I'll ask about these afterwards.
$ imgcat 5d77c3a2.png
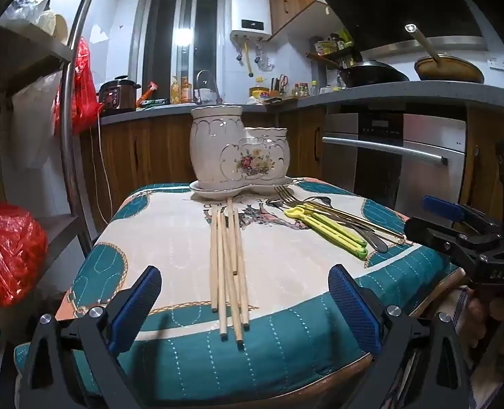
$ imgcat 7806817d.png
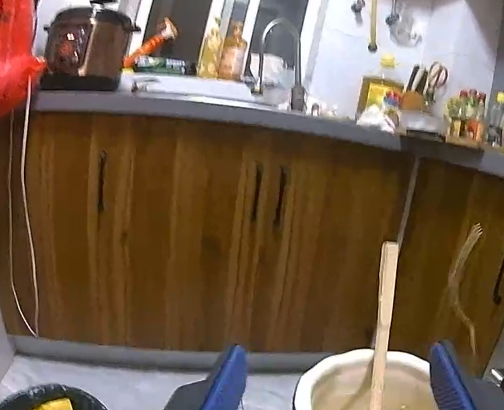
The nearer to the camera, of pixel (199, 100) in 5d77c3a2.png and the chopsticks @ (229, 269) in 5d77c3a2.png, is the chopsticks @ (229, 269) in 5d77c3a2.png.
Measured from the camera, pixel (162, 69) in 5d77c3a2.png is 1.455 m away.
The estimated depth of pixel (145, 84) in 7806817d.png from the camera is 1.293 m.
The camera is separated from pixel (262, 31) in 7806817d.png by 1.542 m.
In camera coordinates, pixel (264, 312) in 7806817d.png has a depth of 1.059 m.
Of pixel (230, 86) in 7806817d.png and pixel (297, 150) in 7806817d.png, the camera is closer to pixel (297, 150) in 7806817d.png.
